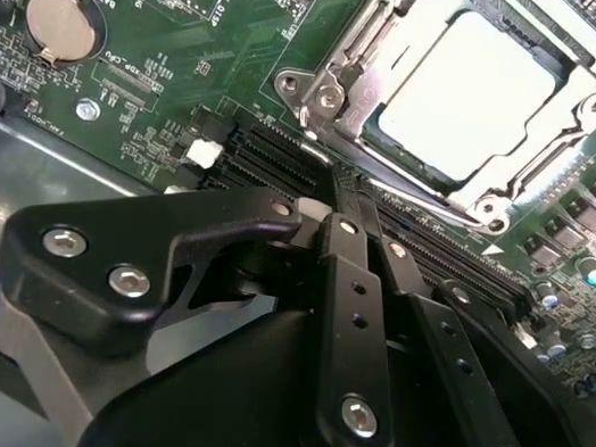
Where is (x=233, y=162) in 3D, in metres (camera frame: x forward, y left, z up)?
(0.155, 0.022, 0.021)

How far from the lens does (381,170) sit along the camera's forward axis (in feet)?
0.522

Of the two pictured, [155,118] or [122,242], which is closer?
[122,242]

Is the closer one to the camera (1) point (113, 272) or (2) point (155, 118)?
(1) point (113, 272)

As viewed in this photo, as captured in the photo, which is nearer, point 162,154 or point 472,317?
point 472,317

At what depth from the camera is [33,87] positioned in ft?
0.498

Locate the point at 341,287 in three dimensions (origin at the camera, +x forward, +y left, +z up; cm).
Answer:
(8.9, -0.9, -1.3)

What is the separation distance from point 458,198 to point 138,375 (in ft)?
0.410

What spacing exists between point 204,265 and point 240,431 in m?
0.041

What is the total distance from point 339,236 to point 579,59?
92 mm

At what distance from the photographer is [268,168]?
0.159 metres

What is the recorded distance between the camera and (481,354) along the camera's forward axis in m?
0.103

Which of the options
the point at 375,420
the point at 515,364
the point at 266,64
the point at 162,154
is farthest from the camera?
the point at 162,154

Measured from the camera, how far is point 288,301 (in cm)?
10.9

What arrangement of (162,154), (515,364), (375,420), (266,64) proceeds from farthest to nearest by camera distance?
(162,154), (266,64), (515,364), (375,420)

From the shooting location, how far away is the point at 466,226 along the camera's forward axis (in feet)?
0.559

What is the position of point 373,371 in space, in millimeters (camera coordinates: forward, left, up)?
(72, -12, -24)

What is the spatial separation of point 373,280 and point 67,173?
116 millimetres

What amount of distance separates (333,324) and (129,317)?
33 mm

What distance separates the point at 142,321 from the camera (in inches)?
2.65

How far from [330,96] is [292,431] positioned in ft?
0.342

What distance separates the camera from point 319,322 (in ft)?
0.265

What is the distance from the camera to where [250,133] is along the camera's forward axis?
0.151 meters
